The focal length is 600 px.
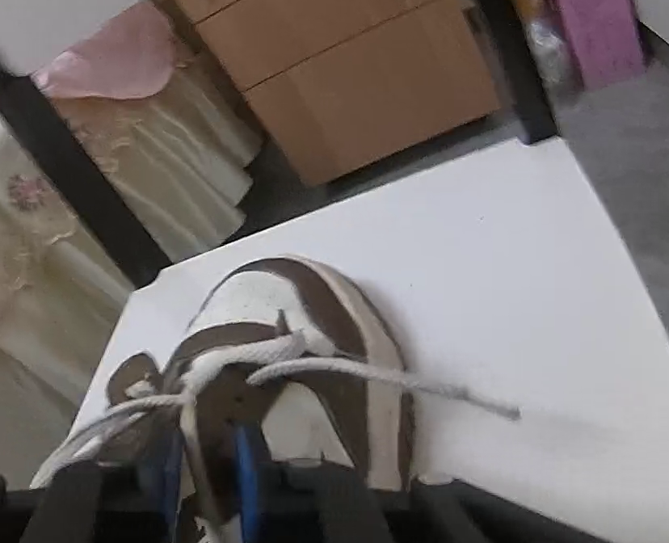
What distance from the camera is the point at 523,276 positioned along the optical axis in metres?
0.295

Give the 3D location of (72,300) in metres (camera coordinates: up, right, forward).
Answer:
(-0.030, -0.281, 0.606)

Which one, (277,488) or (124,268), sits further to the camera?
(124,268)

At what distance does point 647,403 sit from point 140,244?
38.0 cm

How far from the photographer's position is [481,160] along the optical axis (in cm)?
38.0

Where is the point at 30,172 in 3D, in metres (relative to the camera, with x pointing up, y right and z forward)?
(0.117, -0.340, 0.615)

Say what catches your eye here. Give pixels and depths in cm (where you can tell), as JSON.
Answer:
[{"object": "white chair seat", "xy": [503, 291], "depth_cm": 29.5}, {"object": "pink box", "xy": [592, 8], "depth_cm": 92.3}, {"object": "shoe", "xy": [301, 355]}]

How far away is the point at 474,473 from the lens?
0.234 m

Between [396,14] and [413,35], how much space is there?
1.84 inches

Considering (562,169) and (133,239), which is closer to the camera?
(562,169)

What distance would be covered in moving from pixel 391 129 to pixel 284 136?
0.630 ft

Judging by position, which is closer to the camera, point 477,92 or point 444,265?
point 444,265

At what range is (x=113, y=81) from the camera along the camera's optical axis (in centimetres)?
82.2

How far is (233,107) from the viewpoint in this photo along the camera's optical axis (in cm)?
115.4

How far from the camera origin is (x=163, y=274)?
46.4 cm

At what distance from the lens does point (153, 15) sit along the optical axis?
1.051m

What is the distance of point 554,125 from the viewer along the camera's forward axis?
0.357 m
